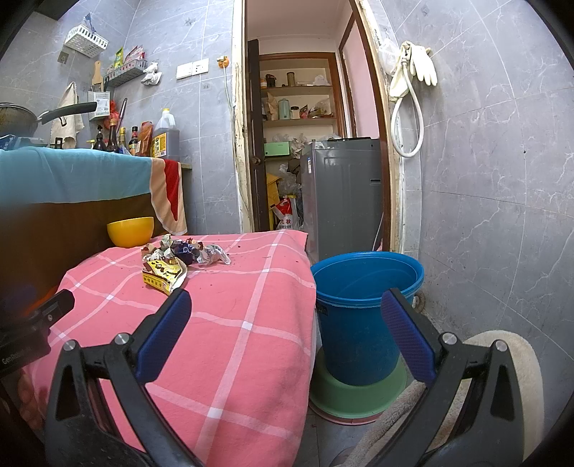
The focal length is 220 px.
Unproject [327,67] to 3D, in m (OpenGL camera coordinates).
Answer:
(0.503, 1.805, -1.953)

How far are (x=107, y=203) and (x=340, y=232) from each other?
1228 mm

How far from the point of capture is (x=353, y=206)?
51.91 inches

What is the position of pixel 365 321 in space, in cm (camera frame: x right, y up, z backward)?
(15.0, -16.7, -35.3)

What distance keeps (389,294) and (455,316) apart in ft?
2.887

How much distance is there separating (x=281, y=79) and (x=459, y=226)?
2224 mm

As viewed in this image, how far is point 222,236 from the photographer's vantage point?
568 millimetres

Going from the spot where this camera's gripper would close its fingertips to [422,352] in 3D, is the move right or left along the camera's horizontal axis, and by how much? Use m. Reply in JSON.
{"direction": "right", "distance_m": 0.052}

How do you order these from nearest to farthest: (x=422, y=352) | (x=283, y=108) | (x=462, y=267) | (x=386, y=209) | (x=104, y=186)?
(x=422, y=352)
(x=104, y=186)
(x=462, y=267)
(x=386, y=209)
(x=283, y=108)

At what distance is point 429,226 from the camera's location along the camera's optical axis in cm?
85.1

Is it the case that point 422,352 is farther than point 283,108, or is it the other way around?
point 283,108

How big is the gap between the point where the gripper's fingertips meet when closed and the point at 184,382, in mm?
117

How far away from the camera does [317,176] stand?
1.274 m

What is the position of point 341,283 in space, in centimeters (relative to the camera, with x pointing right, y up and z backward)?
(15.9, -15.1, -57.4)

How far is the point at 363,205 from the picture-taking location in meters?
1.319

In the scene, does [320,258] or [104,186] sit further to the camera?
[320,258]

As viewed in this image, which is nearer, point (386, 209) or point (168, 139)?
point (168, 139)

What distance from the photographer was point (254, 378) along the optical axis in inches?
5.85

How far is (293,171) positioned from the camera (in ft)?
6.039

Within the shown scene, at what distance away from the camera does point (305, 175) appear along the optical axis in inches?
60.95

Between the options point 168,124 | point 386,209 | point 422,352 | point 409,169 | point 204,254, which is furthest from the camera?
point 386,209

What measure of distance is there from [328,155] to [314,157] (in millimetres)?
90

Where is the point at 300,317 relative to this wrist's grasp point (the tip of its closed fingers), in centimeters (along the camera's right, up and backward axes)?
(1.9, -6.6, -11.0)

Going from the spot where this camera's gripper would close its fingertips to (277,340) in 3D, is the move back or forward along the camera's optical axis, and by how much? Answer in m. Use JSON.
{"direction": "forward", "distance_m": 0.066}

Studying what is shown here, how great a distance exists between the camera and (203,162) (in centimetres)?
90.9

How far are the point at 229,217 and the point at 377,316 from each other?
2.515 feet

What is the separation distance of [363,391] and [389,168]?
931 millimetres
